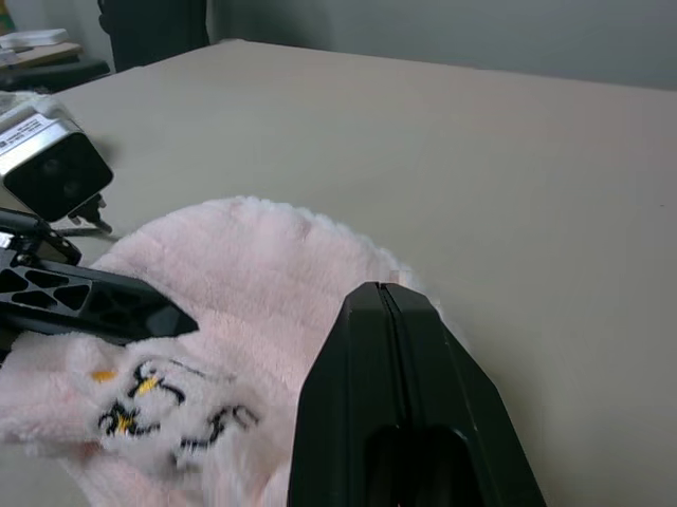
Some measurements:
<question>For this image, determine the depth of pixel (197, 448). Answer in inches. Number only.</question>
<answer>3.8</answer>
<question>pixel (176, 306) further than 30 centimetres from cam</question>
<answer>No</answer>
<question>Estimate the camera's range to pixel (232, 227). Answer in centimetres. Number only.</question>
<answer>15.4</answer>
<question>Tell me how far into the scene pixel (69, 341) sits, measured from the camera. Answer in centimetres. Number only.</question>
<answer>13.5</answer>
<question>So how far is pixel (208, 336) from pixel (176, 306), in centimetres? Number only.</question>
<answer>1.7</answer>
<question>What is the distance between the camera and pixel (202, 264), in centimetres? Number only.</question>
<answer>14.5</answer>
